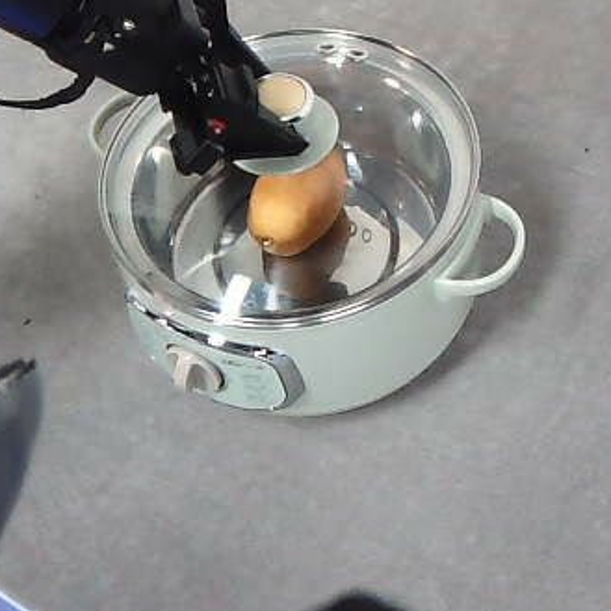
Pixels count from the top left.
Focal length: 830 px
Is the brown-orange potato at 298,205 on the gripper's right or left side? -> Pretty sure it's left.
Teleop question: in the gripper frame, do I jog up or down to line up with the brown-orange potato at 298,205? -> Move down.
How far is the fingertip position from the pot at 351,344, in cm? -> 34.9 centimeters, roughly.
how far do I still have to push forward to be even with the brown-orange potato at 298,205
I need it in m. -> The brown-orange potato at 298,205 is 0.397 meters ahead.
